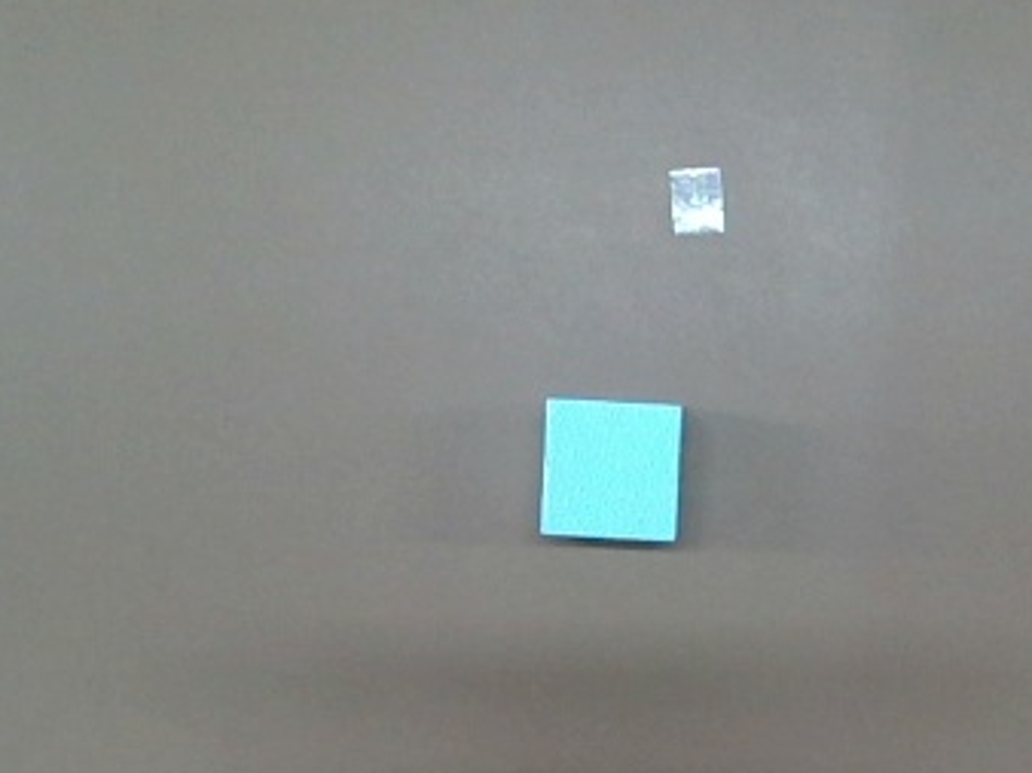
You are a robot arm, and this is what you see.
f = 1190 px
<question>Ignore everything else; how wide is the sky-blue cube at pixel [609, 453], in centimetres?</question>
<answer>5.9 centimetres</answer>
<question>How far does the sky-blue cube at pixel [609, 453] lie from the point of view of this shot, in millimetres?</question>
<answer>523 millimetres</answer>
